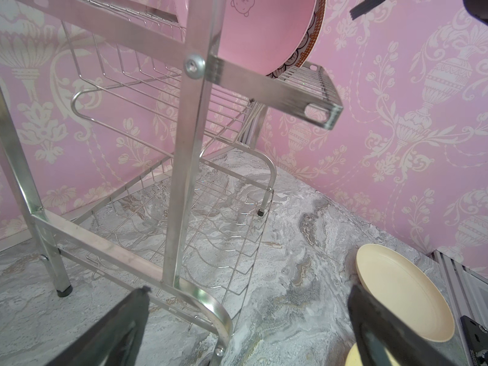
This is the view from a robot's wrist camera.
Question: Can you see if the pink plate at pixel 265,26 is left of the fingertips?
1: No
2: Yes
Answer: 1: No

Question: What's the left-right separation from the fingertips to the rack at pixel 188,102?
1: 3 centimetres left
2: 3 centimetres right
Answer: 1: 3 centimetres left

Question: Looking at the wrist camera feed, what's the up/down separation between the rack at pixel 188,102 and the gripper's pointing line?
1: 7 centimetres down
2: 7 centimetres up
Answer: 2: 7 centimetres up

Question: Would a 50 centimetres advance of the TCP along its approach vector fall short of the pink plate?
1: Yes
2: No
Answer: 2: No

